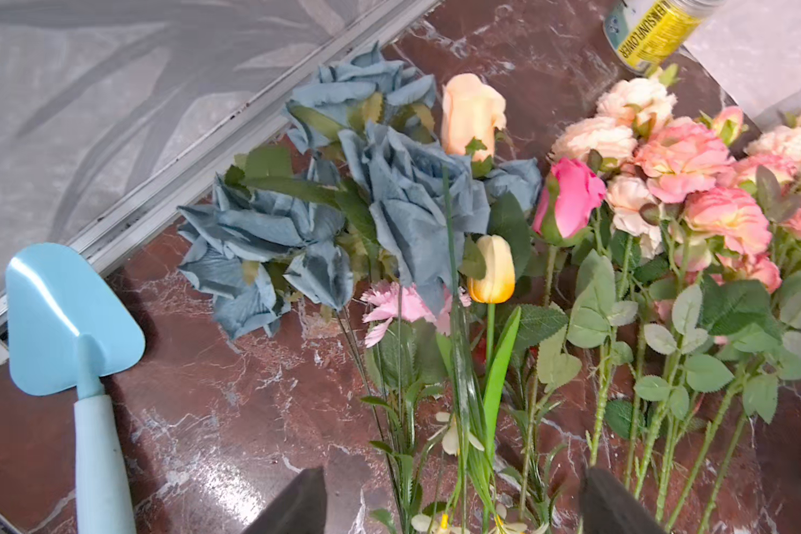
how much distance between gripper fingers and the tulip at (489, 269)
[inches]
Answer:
6.3 inches.
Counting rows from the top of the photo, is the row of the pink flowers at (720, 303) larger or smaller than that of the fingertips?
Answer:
Smaller.
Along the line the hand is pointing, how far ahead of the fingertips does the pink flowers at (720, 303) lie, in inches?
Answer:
7.9 inches.
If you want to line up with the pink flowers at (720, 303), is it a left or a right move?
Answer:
Right.
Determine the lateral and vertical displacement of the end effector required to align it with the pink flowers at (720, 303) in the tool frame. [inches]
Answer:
Right by 8.9 inches, down by 2.5 inches.
